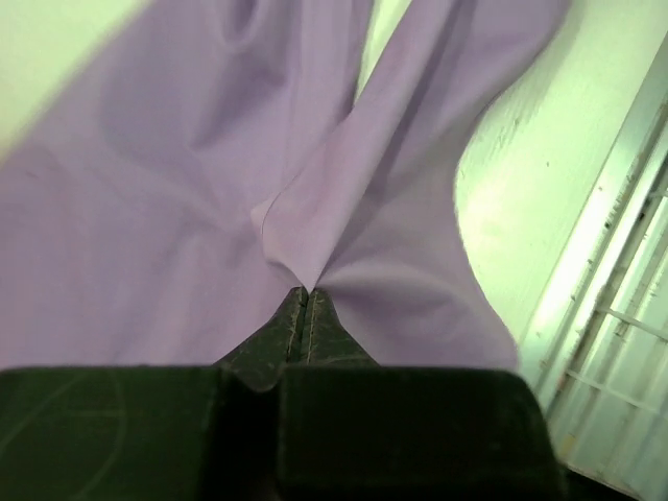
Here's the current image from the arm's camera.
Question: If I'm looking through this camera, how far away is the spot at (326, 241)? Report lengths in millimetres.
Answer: 157

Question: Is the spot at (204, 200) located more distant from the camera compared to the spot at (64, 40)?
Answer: Nope

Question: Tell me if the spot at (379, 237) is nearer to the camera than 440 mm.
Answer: Yep

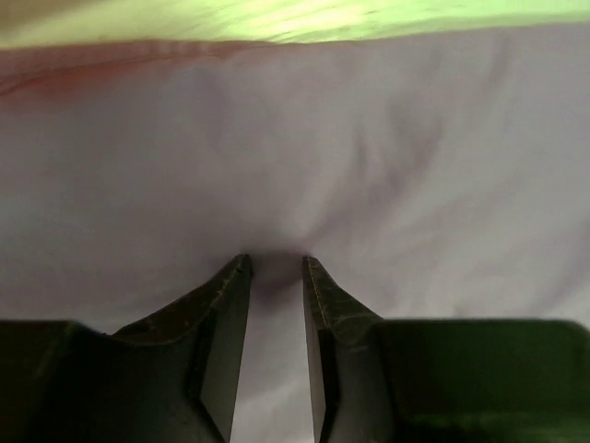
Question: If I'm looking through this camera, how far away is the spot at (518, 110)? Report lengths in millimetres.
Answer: 152

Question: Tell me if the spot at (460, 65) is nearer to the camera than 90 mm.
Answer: Nope

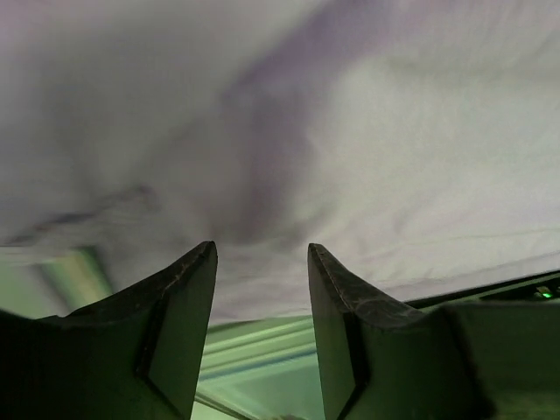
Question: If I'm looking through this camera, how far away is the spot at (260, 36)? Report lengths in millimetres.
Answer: 106

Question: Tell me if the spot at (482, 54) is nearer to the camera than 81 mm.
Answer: Nope

